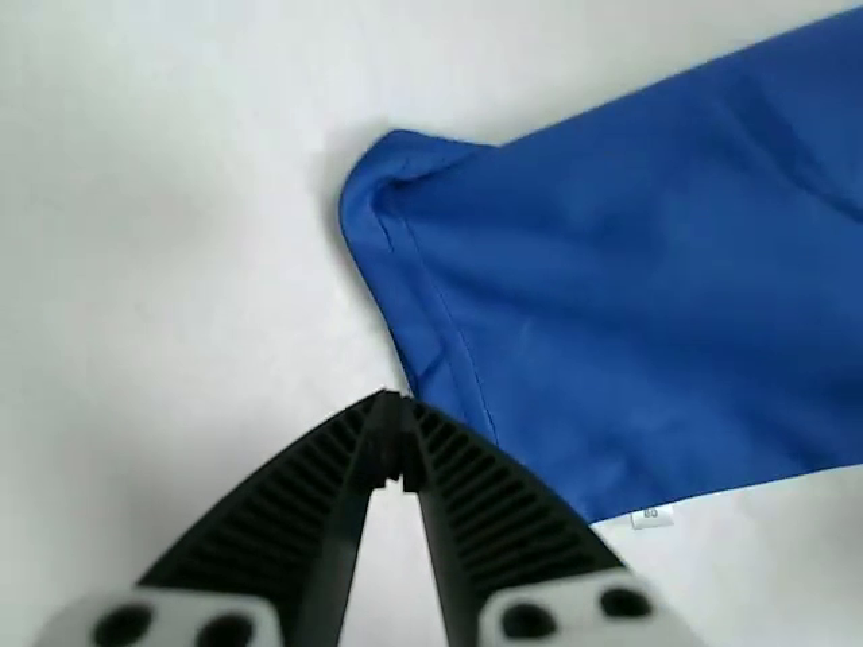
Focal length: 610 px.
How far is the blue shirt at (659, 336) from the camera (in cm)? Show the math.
True size ≈ 14.0 cm
Endpoints: (599, 109), (702, 494)
Size in the image = sqrt((702 - 599)^2 + (494 - 109)^2) = 399 px
Distance = focal length * true size / size in the image = 610 * 14.0 / 399 = 21.4 cm
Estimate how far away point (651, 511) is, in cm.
22.6
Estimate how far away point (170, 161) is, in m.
0.20
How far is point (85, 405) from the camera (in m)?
0.23
